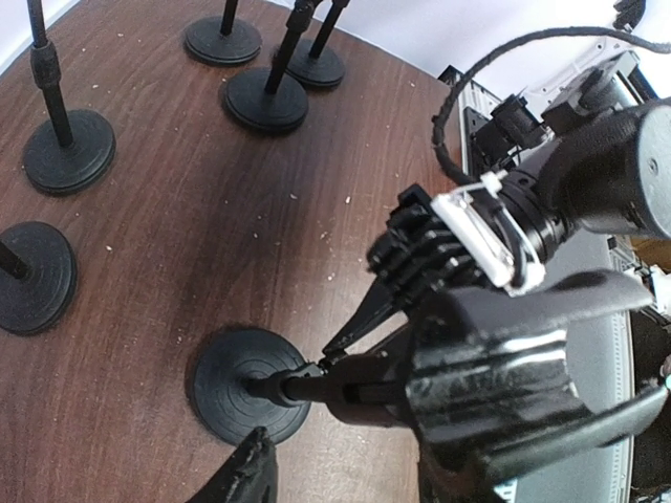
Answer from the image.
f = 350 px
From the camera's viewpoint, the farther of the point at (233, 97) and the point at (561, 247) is the point at (561, 247).
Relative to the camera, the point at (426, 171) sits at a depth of 50 cm.
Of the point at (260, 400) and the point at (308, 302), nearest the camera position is the point at (260, 400).
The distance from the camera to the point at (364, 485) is 31 cm.
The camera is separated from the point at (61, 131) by 25 cm.
